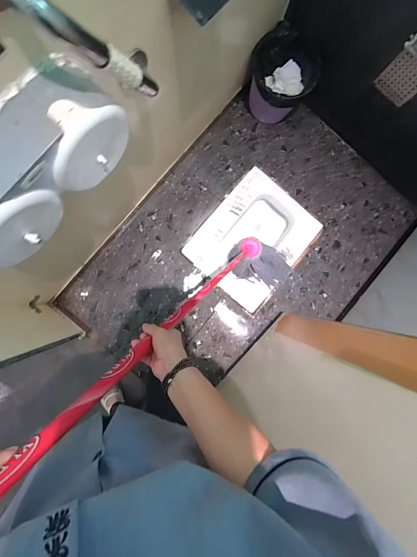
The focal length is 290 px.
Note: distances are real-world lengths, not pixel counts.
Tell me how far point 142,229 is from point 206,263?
301 mm

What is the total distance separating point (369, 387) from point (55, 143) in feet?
2.246

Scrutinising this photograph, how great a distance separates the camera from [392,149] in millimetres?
1135

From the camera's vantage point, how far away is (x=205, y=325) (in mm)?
1190

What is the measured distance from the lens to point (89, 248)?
41.46 inches

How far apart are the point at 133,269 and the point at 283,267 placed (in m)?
0.620

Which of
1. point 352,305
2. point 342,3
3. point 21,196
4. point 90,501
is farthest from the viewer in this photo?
point 352,305

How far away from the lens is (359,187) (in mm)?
1247

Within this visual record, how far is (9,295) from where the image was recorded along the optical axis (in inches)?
34.66

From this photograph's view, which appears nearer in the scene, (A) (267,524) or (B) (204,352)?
(A) (267,524)

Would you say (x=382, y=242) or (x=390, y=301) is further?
(x=382, y=242)

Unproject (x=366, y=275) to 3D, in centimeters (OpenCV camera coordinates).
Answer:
(67.6, -1.3, 123.2)

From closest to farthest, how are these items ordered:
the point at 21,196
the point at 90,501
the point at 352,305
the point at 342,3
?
the point at 90,501 < the point at 21,196 < the point at 342,3 < the point at 352,305

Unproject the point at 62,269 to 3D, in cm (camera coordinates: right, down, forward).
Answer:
(-51.6, -3.2, 102.0)

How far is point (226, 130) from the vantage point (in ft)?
3.986

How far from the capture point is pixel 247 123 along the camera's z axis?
1216mm

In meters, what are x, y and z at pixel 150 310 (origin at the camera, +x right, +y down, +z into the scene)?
(-0.238, 0.130, 1.174)

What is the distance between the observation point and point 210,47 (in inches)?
32.36

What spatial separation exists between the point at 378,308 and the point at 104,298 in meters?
1.050

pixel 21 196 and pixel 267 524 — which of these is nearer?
pixel 267 524

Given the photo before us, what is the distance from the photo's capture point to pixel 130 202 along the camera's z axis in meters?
1.064

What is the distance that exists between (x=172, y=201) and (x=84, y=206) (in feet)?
1.317

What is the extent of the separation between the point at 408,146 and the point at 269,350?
3.033 feet
